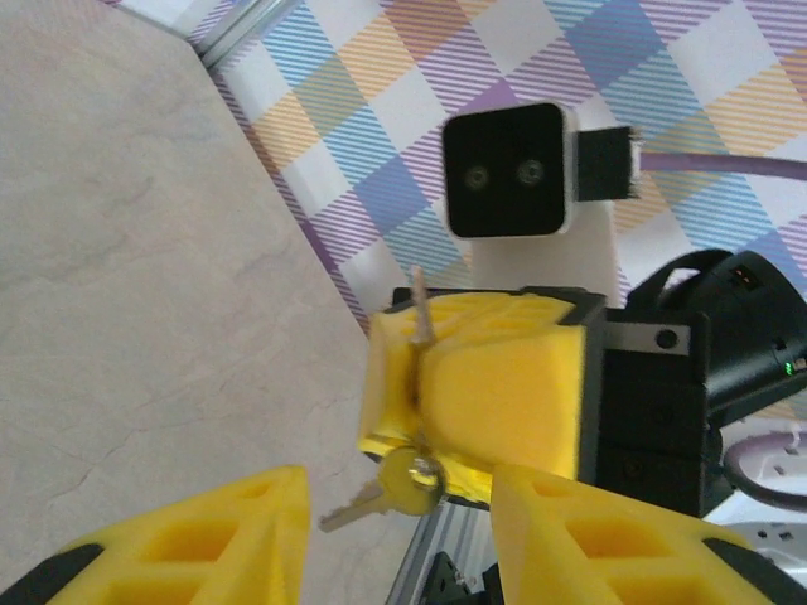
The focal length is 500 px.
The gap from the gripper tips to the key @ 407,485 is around 0.2 centimetres.
